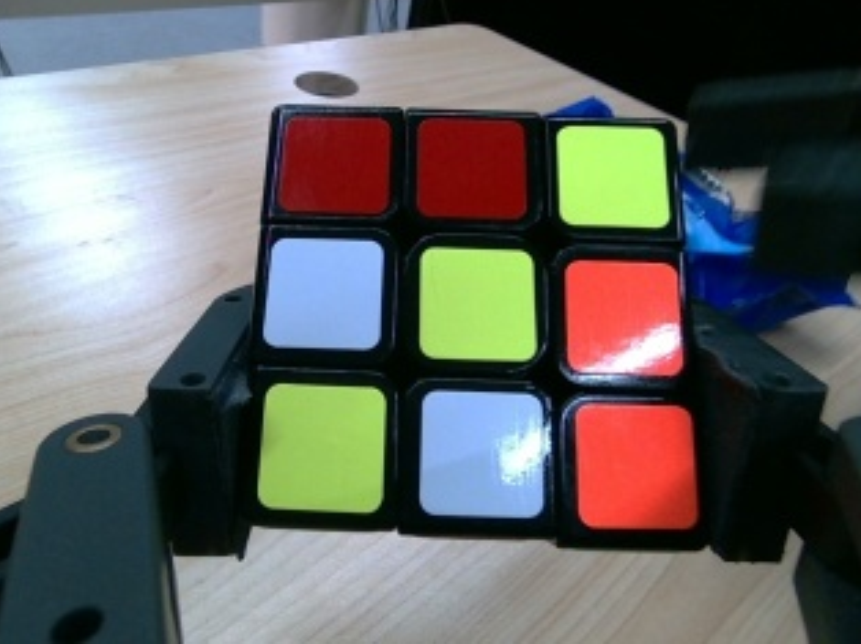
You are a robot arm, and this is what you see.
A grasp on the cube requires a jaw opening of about 1.7 cm.
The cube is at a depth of 8.6 cm.
